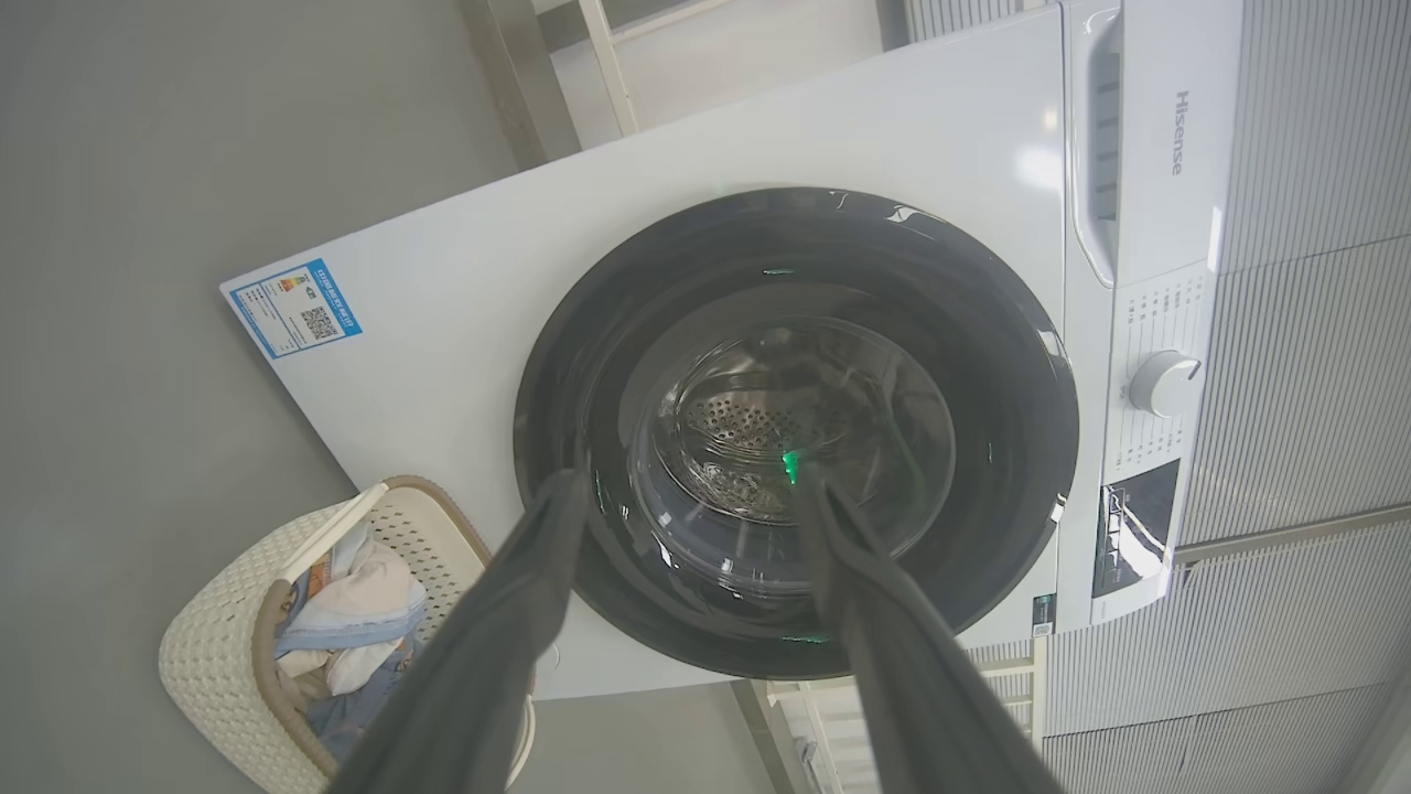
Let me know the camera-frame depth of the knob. 439 mm
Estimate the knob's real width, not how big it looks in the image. 54 mm
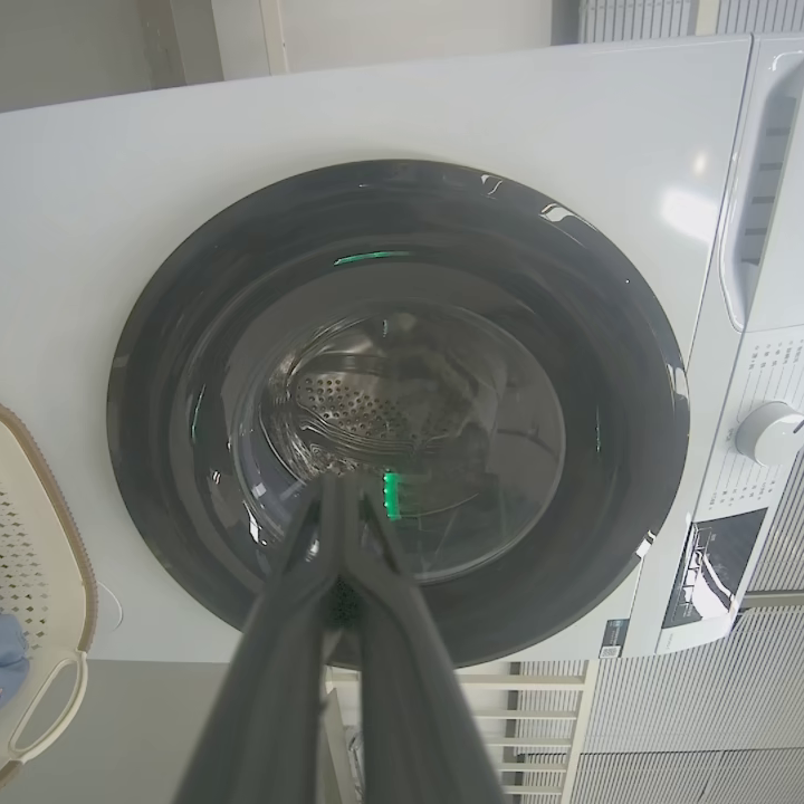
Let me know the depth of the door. 439 mm
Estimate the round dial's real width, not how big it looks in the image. 53 mm
